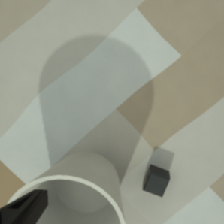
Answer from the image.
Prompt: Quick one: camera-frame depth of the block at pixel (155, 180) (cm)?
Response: 29.3

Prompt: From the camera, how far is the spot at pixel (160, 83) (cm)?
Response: 29.1

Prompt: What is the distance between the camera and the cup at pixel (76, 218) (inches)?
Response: 12.5

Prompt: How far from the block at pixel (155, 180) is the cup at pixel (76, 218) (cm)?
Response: 8.5

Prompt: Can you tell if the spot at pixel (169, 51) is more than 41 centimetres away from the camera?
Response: nope

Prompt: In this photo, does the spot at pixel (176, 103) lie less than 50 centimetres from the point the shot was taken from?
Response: yep

